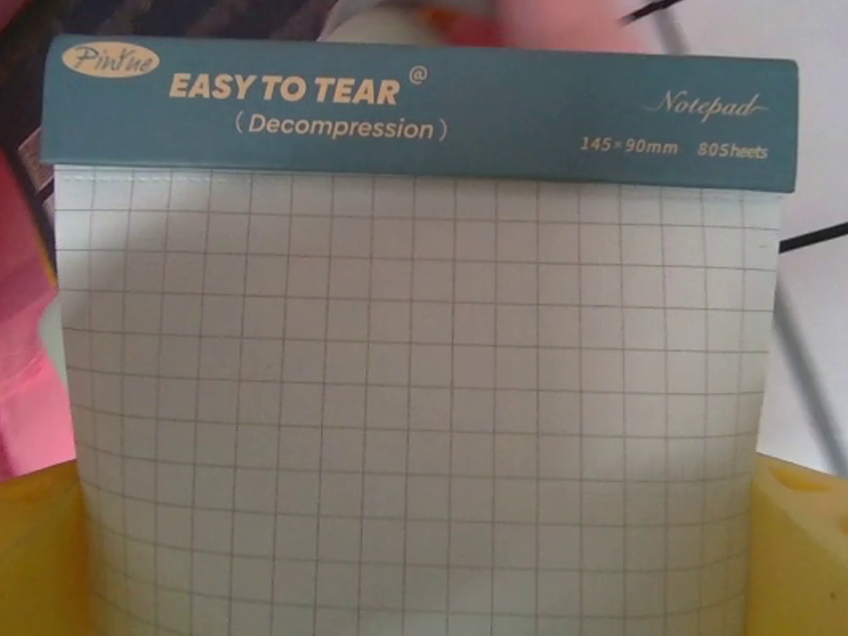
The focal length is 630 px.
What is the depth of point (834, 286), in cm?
19.8
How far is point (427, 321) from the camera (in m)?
0.074
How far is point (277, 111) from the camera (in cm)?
7.3
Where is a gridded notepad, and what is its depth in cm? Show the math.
Position in the image: (380, 405)
Endpoints: (74, 400), (757, 421)
Size in the image = √((757 - 74)² + (421 - 400)²) = 683 px
True size ≈ 8.2 cm
Depth = focal length × true size / size in the image = 630 × 8.2 / 683 = 7.6 cm
